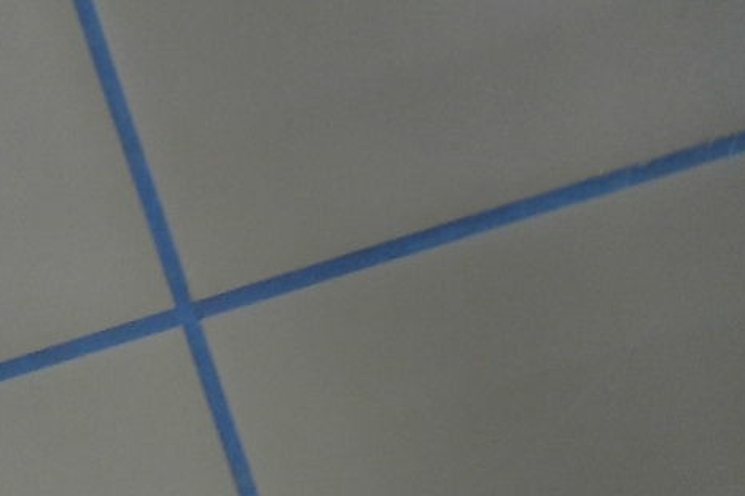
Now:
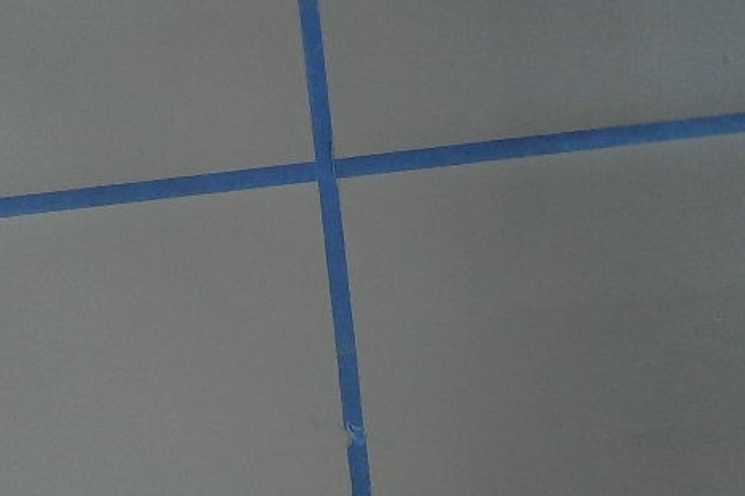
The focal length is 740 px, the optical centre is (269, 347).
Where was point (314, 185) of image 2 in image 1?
[178, 330]
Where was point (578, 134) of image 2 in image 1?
[427, 228]
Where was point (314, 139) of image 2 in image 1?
[169, 287]
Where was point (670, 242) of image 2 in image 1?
[544, 315]
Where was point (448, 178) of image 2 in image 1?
[308, 298]
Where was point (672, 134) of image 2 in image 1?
[523, 207]
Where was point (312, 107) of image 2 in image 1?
[164, 256]
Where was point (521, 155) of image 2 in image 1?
[374, 260]
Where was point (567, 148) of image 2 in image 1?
[419, 244]
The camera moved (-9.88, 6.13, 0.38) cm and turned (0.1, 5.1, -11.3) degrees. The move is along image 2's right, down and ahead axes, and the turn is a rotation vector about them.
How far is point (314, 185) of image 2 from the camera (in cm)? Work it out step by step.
In image 1: (178, 330)
Lens distortion: small
Corrected for the turn = (178, 330) rotated by (-0.1, -5.1, 11.3) degrees = (116, 307)
Disparity in x = 116 - 314 = -198 px
Pixels from centre = 116 - 269 = -153 px
Depth = (focal length × move right - pixels from centre × move ahead) / disparity = (740 × (-9.88) - (-153) × 0.38) / (-198) = (-7311.2 - (-58.14)) / (-198) = -7253.06 / (-198) = 36.6 cm
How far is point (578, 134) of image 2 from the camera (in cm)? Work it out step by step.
In image 1: (427, 228)
Lens distortion: small
Corrected for the turn = (427, 228) rotated by (-0.1, -5.1, 11.3) degrees = (379, 258)
Disparity in x = 379 - 578 = -199 px
Pixels from centre = 379 - 269 = 110 px
Depth = (focal length × move right - pixels from centre × move ahead) / disparity = (740 × (-9.88) - 110 × 0.38) / (-199) = (-7311.2 - 41.8) / (-199) = -7353 / (-199) = 36.9 cm
